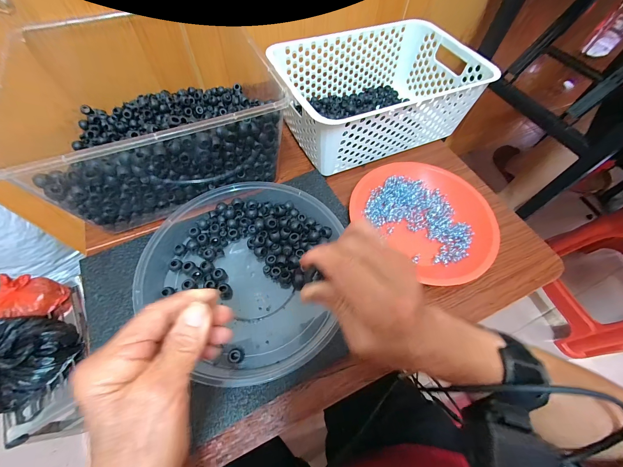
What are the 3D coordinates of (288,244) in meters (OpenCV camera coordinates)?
(-0.028, 0.013, 0.328)

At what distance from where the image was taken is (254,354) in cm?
27.8

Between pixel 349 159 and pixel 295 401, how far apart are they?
325 millimetres

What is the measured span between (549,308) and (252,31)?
1136mm

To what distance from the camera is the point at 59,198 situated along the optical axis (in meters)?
0.274

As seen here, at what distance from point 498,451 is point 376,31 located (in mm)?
570

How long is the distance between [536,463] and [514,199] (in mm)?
919

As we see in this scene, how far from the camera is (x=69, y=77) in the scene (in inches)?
16.56

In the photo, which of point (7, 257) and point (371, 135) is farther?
point (7, 257)

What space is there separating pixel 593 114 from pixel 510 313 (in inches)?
22.48

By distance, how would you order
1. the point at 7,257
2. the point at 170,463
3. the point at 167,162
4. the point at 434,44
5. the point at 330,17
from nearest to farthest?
the point at 170,463
the point at 167,162
the point at 434,44
the point at 330,17
the point at 7,257

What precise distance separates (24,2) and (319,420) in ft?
2.360

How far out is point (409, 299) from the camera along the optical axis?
0.536 feet

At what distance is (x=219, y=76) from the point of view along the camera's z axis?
50.5 cm

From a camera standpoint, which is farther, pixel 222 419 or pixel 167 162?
pixel 167 162

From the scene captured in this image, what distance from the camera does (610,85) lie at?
19.32 inches

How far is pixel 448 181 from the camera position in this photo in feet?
1.303

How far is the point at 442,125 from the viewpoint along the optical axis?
433 millimetres

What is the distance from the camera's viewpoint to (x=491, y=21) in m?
0.597

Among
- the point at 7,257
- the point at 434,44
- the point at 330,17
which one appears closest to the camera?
the point at 434,44

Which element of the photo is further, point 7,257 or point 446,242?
point 7,257

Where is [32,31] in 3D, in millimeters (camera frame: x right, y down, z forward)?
(-383, -278, 361)

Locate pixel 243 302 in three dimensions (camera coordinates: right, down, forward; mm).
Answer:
(-79, 81, 306)
